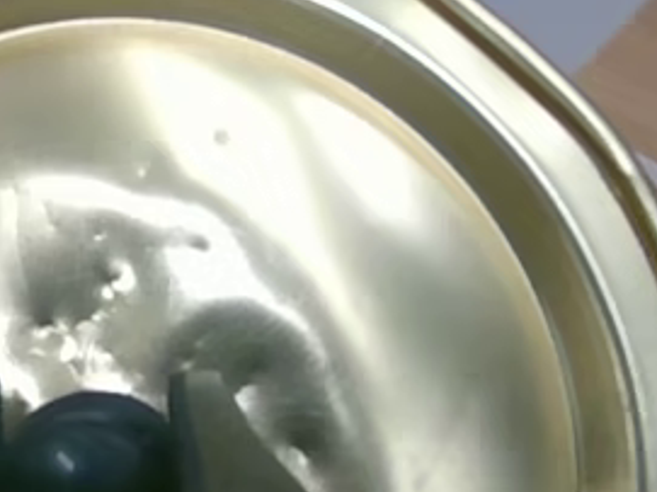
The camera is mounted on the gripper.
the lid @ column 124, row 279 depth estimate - 143 millimeters.
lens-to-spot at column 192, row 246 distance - 144 millimeters.
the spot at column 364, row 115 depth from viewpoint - 146 millimeters.
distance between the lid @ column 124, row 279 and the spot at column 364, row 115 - 44 millimeters.
